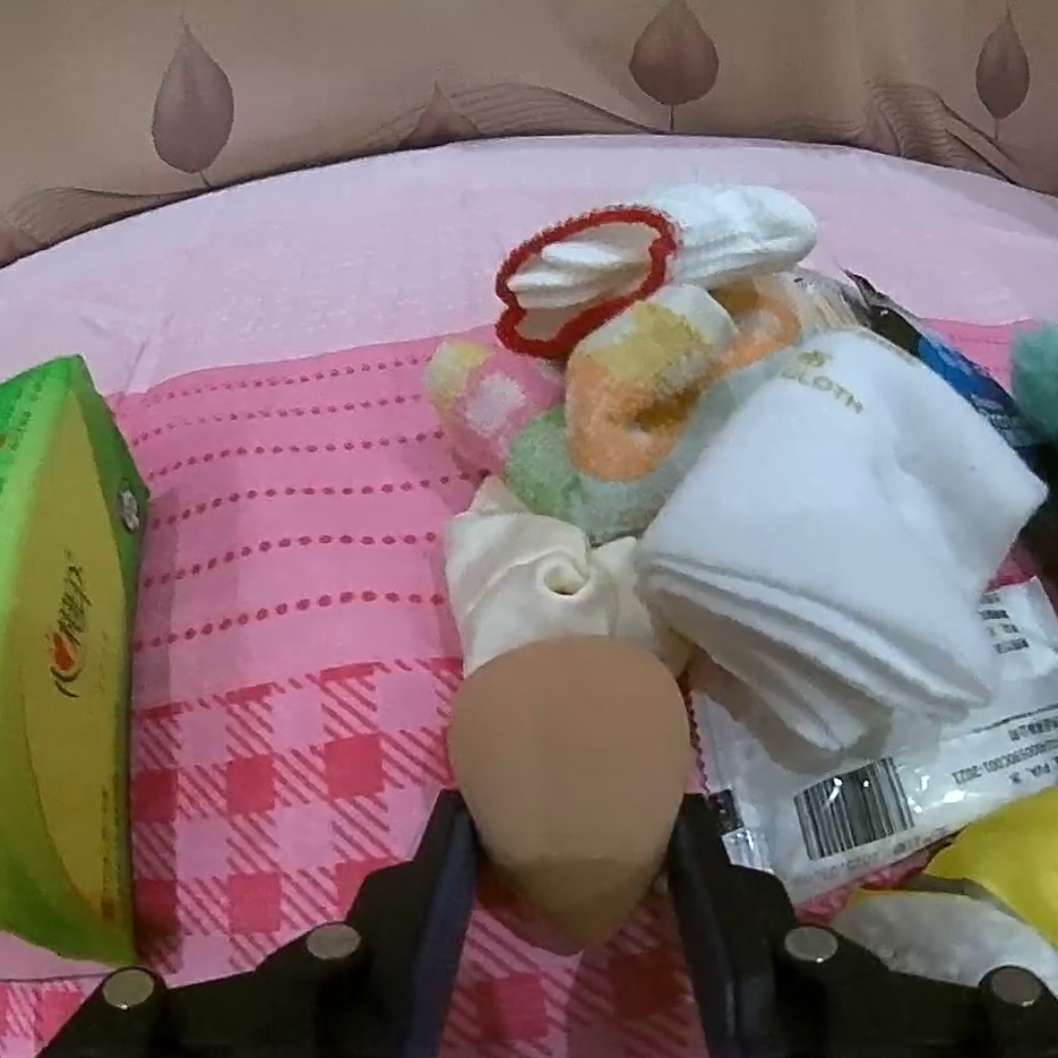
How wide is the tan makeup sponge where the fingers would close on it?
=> approx. 0.036 meters
